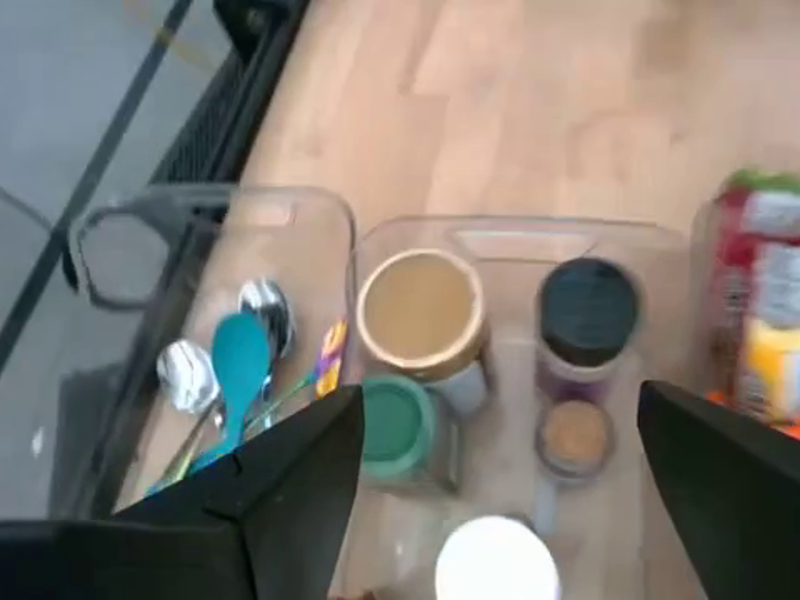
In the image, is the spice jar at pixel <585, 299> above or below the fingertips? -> above
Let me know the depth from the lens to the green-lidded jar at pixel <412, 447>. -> 21.8 centimetres
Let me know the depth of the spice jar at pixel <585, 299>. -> 22.9 centimetres
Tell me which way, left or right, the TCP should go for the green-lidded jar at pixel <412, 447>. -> left
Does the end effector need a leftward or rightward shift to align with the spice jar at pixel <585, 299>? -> right
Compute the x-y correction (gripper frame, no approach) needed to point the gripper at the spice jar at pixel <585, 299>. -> right: 4.8 centimetres, down: 2.0 centimetres
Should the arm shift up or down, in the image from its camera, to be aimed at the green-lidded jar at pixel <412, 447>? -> down
